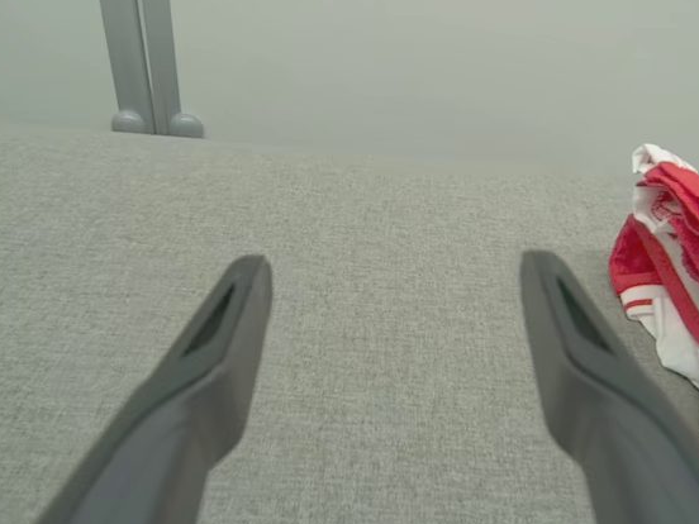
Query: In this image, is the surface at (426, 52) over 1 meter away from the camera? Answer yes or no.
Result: no
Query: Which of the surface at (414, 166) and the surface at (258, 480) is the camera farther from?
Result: surface at (414, 166)
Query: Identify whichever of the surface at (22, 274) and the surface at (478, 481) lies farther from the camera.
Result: surface at (22, 274)
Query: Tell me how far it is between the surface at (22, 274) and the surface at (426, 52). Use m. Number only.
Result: 0.53
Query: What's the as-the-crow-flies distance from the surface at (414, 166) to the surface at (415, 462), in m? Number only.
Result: 0.24
